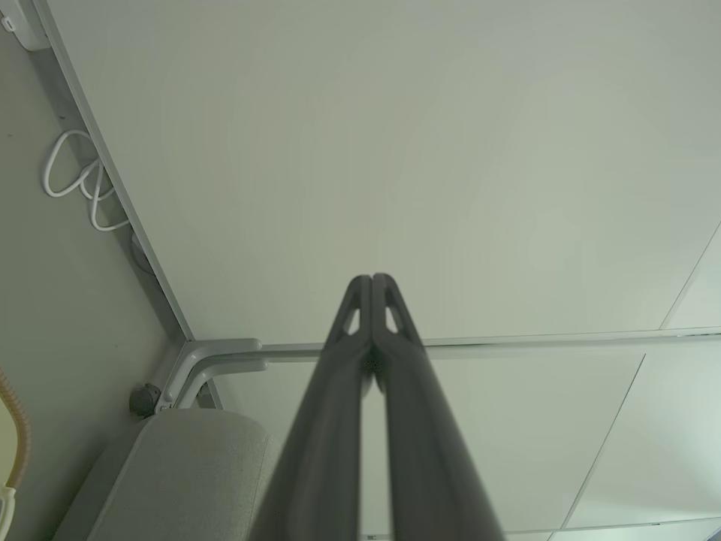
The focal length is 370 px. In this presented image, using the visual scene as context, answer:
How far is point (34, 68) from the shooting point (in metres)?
0.586

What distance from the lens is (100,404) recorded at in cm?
72.5

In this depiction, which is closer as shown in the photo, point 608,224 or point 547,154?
point 547,154

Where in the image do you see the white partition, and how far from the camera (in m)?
(426, 150), 0.633 m

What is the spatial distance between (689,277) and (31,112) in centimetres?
131.1

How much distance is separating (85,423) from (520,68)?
0.972 metres

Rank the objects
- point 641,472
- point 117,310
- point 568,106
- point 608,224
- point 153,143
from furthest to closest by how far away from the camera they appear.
point 641,472 → point 117,310 → point 608,224 → point 153,143 → point 568,106

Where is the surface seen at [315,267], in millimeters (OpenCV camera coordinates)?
(-95, -7, 792)

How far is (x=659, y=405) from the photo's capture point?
1.003 m

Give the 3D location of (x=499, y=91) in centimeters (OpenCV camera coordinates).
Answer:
(22.6, -29.0, 56.9)

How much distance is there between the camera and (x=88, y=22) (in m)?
0.530

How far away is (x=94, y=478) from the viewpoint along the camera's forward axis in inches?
24.21

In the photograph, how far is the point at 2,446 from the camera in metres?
0.394

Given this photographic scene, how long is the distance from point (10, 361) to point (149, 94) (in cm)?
45.6

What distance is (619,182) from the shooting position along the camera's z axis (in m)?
0.650

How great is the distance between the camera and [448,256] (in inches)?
30.10

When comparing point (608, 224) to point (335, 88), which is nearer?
point (335, 88)

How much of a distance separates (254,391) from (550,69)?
1037 mm
